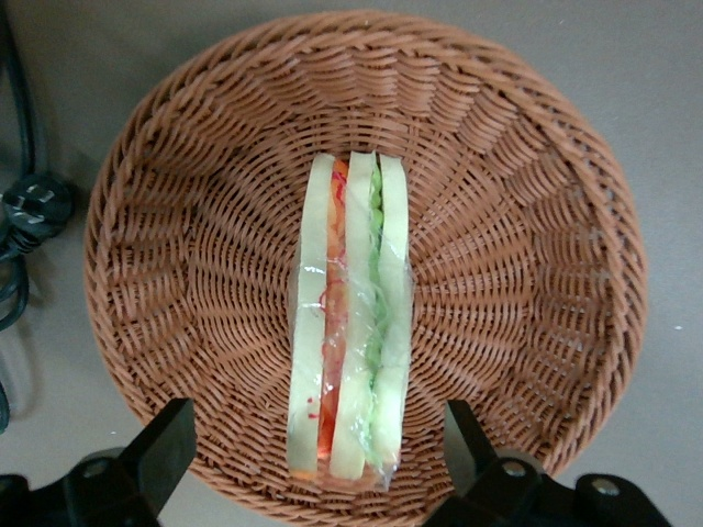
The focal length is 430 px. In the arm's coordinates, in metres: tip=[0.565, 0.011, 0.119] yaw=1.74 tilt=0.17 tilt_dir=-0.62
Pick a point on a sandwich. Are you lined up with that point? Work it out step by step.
Sandwich: at (348, 329)
Where the gripper would land: (323, 402)
Gap right in the picture: about 0.008 m
Gap up in the picture: about 0.022 m
Picture right, in the arm's axes = (cos(yaw), sin(yaw)) = (cos(1.74), sin(1.74)) = (-0.168, 0.986)
Picture up, in the arm's axes = (-sin(yaw), cos(yaw)) = (-0.986, -0.168)
Move = gap right * picture right + gap up * picture up = 0.008 * (-0.168, 0.986) + 0.022 * (-0.986, -0.168) = (-0.023, 0.004) m
Target = tip + move = (0.565, 0.011) + (-0.023, 0.004) = (0.542, 0.015) m
Distance to move = sqrt((-0.023)^2 + 0.004^2) = 0.023 m
Lined up (within 0.02 m)? 0.023 >= 0.02, so no
